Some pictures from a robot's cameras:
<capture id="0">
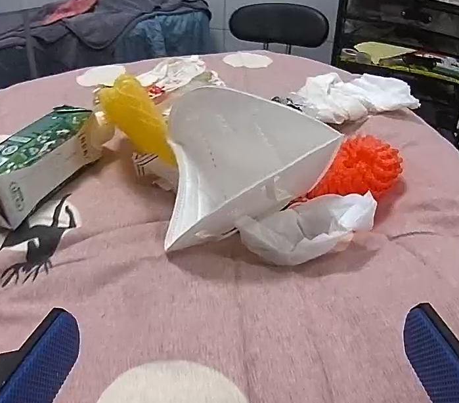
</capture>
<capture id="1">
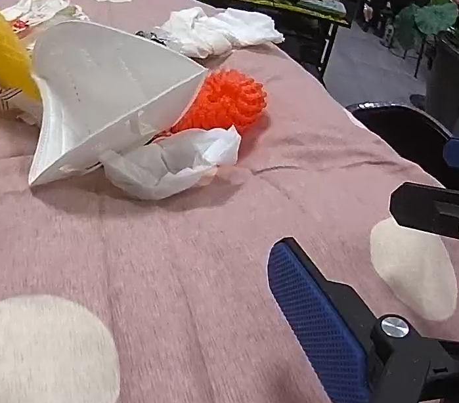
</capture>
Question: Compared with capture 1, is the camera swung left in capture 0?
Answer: yes

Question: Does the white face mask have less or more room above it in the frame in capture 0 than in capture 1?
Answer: more

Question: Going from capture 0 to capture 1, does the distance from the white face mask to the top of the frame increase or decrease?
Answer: decrease

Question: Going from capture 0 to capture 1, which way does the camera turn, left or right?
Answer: right

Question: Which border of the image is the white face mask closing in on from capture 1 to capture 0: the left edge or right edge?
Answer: right edge

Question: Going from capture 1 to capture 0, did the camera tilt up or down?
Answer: up

